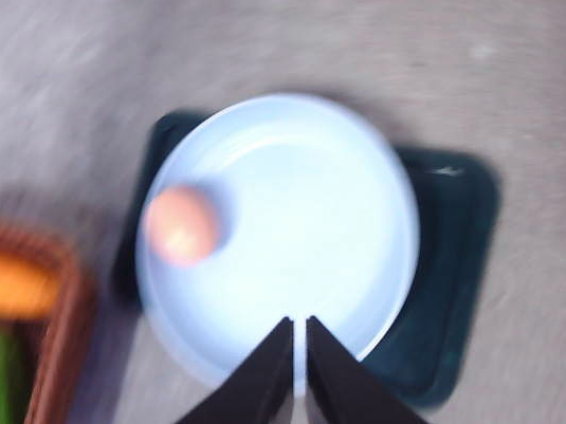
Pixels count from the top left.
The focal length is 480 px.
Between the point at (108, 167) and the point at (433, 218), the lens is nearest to the point at (433, 218).
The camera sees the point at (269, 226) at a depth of 0.338 metres.
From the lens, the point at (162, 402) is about 0.362 metres away.
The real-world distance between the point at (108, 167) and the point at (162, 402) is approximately 0.196 metres.
